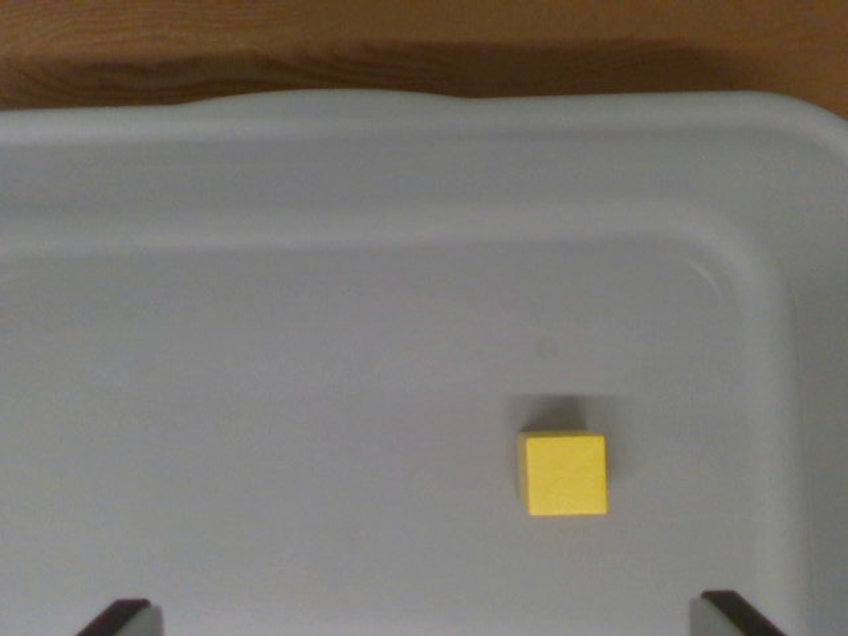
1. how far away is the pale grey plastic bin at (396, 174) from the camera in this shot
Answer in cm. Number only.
49.0
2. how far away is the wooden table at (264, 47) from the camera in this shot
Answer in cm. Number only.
50.1
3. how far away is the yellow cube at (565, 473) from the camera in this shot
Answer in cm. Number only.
44.5
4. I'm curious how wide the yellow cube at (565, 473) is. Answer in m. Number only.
0.047
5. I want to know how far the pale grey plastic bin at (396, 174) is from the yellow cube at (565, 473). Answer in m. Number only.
0.202
